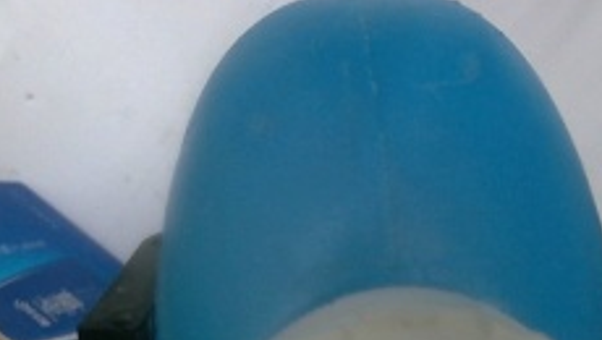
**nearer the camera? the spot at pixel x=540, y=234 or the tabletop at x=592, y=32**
the spot at pixel x=540, y=234

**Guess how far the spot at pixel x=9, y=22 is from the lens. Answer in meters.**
roughly 0.445 meters

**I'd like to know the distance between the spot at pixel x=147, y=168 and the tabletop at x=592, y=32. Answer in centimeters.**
roughly 31.8 centimeters

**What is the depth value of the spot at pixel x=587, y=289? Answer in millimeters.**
roughly 81 millimeters

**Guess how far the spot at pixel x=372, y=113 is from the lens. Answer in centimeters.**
roughly 8.6 centimeters

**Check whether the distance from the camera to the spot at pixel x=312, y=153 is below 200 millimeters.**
yes

